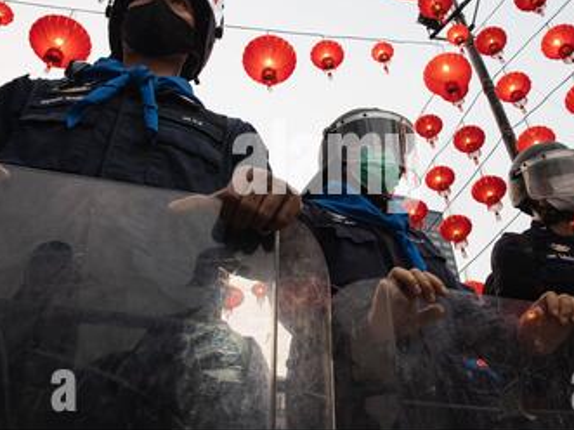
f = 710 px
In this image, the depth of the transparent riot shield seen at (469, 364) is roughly 1.15m.
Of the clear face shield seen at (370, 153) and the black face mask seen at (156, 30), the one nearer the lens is the black face mask.
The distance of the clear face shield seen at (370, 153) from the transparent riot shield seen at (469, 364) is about 0.81m.
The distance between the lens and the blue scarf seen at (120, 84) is 1.30m.
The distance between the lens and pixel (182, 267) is 1.00m.
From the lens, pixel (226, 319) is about 0.97m away.
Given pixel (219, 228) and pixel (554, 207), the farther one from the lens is pixel (554, 207).
